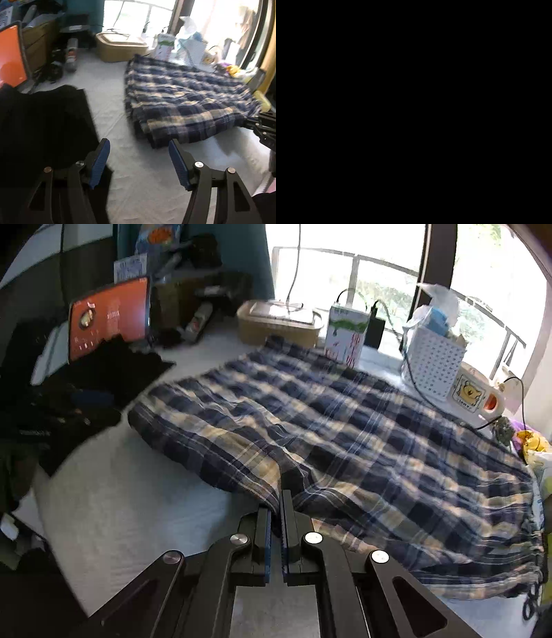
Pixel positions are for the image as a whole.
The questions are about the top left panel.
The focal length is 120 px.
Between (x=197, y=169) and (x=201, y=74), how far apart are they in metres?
0.335

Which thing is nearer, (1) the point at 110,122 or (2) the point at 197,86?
(1) the point at 110,122

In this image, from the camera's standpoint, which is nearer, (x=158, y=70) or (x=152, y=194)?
(x=152, y=194)

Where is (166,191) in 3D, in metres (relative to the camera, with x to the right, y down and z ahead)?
(0.035, 0.100, 0.119)

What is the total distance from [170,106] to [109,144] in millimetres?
106

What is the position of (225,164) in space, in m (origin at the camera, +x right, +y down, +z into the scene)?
(0.158, 0.096, 0.154)

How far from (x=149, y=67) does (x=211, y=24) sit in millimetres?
2320

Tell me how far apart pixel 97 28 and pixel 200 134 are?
0.436 meters

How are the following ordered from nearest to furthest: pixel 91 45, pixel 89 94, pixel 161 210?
pixel 161 210 < pixel 89 94 < pixel 91 45

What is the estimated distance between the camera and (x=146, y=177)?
0.129 meters

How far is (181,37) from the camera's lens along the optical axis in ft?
1.274

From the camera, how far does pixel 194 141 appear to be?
5.98 inches

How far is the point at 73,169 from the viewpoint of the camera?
0.215 ft

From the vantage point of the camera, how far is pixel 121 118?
183 millimetres

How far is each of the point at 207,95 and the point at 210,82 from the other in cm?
9.1

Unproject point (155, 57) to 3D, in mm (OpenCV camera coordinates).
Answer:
(59, -187, 365)

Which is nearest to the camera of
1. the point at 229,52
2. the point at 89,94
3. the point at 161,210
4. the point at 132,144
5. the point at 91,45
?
the point at 161,210

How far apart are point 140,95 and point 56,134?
0.146m

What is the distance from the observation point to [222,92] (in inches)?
11.38

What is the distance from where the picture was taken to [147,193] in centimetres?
11.5

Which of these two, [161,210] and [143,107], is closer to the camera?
[161,210]

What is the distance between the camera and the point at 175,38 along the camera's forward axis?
1.050 ft

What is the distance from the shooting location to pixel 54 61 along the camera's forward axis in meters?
0.229
